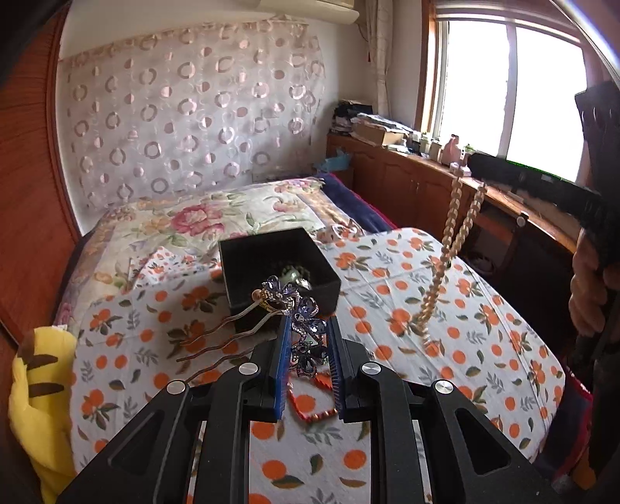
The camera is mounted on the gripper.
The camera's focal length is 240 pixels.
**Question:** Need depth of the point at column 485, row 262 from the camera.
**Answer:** It's roughly 53.0 inches from the lens.

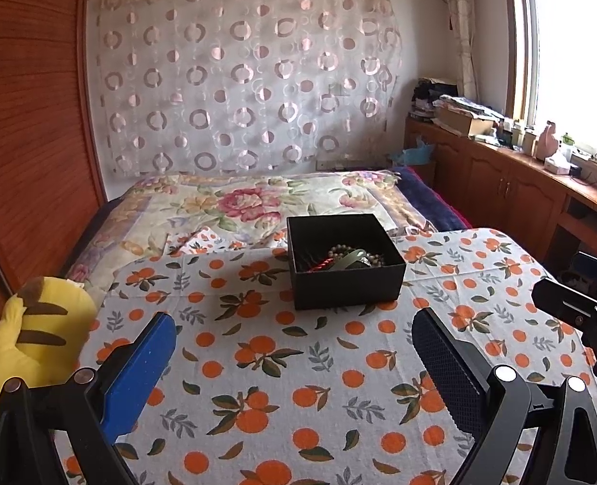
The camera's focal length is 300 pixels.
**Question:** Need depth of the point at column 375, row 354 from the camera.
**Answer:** It's roughly 11.1 inches from the lens.

